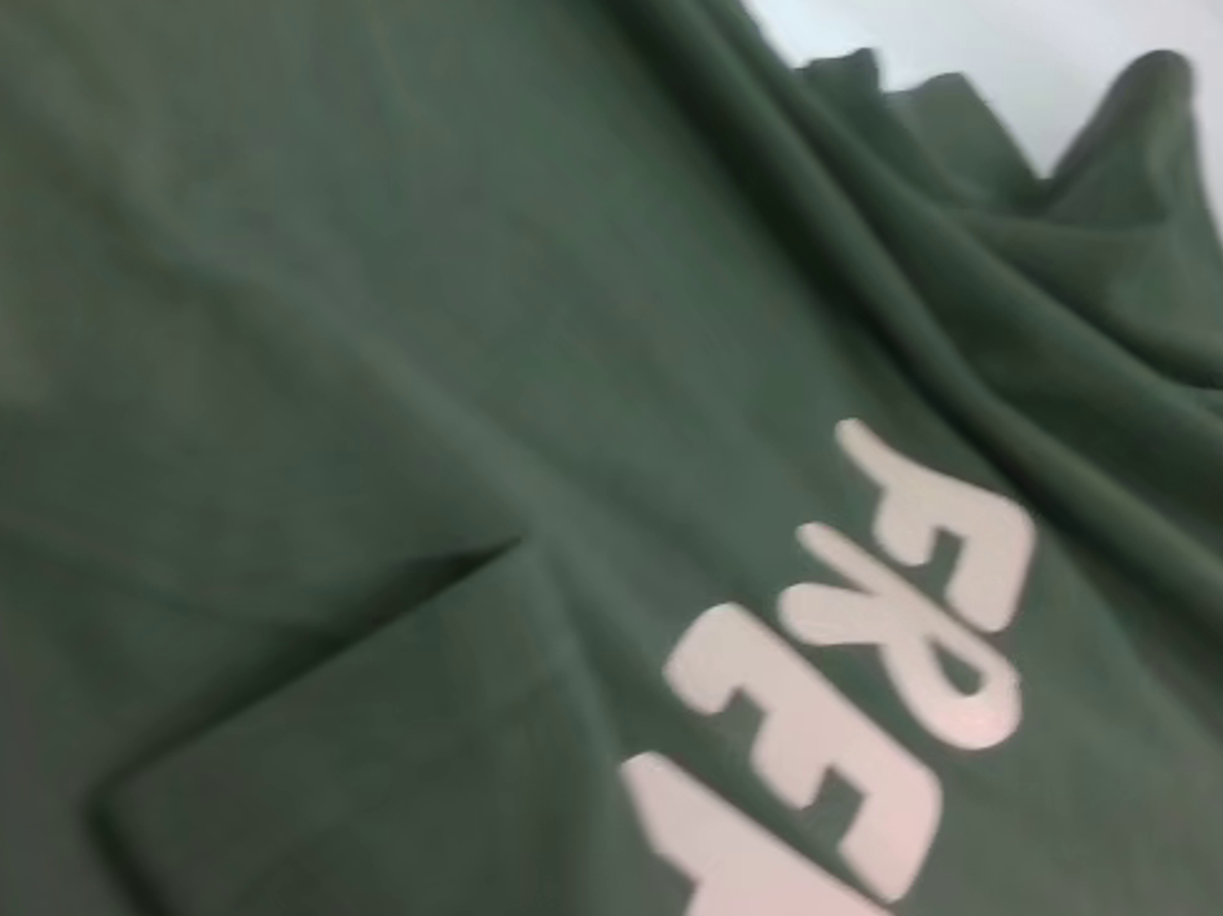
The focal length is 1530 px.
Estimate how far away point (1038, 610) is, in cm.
31.5
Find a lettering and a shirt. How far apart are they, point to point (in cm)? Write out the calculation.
Lettering: at (849, 741), depth: about 26.7 cm
Shirt: at (222, 310), depth: about 26.1 cm
Difference across the image: about 13.1 cm
Depth difference = 26.7 - 26.1 = 0.6 cm
Distance = sqrt(difference across the image^2 + depth difference^2) = sqrt(13.1^2 + 0.6^2) = 13.1 cm
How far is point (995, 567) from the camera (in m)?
0.318
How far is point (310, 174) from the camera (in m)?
0.294
